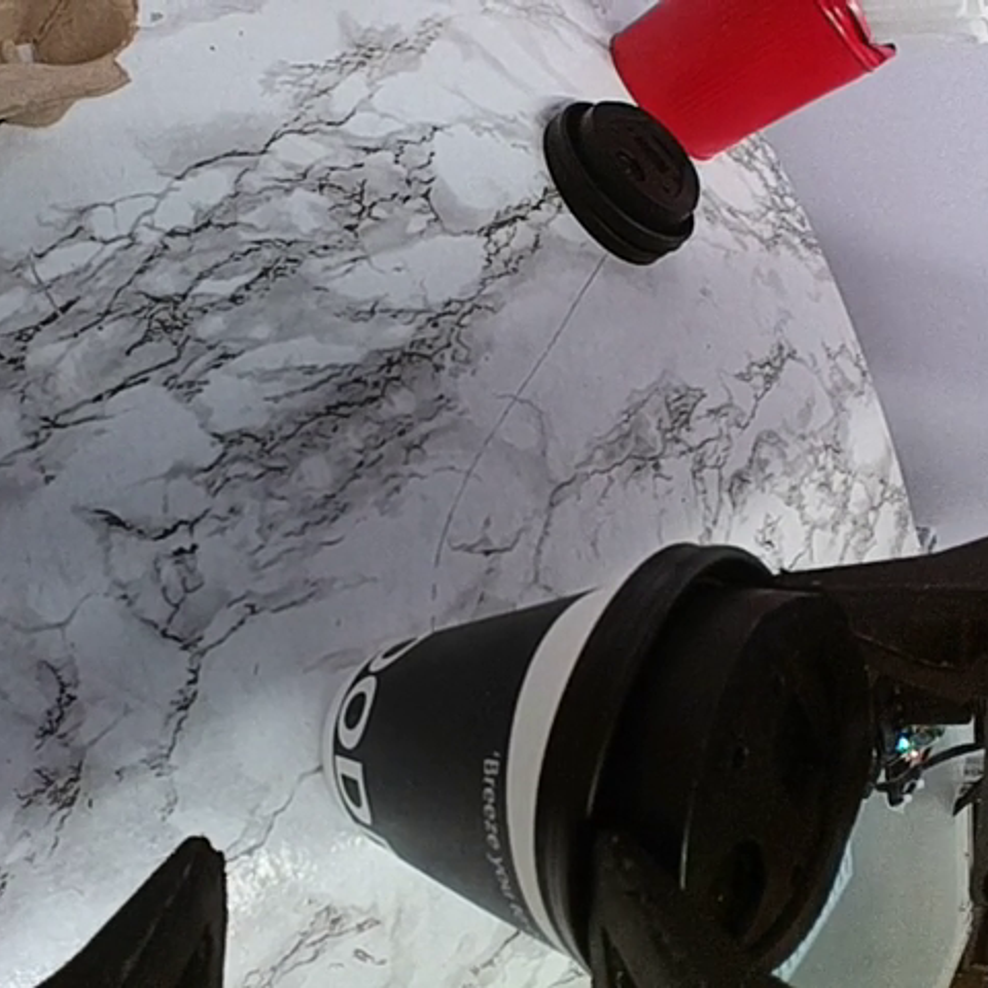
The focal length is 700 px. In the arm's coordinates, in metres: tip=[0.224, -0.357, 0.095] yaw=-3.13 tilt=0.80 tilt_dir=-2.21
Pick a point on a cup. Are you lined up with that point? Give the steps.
Cup: pixel (468, 752)
Going straight down, the gripper lands at: (218, 765)
Error right in the picture ≈ 0.021 m
Error up in the picture ≈ 0.014 m
Picture right, in the arm's axes = (cos(yaw), sin(yaw)) = (cos(-3.13), sin(-3.13)) = (-1.000, -0.012)
Picture up, in the arm's axes = (-sin(yaw), cos(yaw)) = (0.012, -1.000)
Move = error right × picture right + error up × picture up = 0.021 × (-1.000, -0.012) + 0.014 × (0.012, -1.000) = (-0.021, -0.014) m
Target = tip + move = (0.224, -0.357) + (-0.021, -0.014) = (0.203, -0.371) m
Length of the move = √((-0.021)² + (-0.014)²) = 0.025 m
Lined up (within 0.02 m)? 0.025 ≥ 0.02, so no
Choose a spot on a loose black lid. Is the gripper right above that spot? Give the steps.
Loose black lid: pixel (622, 180)
Going straight down, the gripper lands at: (218, 765)
Error right in the picture ≈ 0.168 m
Error up in the picture ≈ 0.230 m
Picture right, in the arm's axes = (cos(yaw), sin(yaw)) = (cos(-3.13), sin(-3.13)) = (-1.000, -0.012)
Picture up, in the arm's axes = (-sin(yaw), cos(yaw)) = (0.012, -1.000)
Move = error right × picture right + error up × picture up = 0.168 × (-1.000, -0.012) + 0.230 × (0.012, -1.000) = (-0.165, -0.232) m
Target = tip + move = (0.224, -0.357) + (-0.165, -0.232) = (0.059, -0.589) m
Length of the move = √((-0.165)² + (-0.232)²) = 0.285 m
Lined up (within 0.02 m)? 0.285 ≥ 0.02, so no
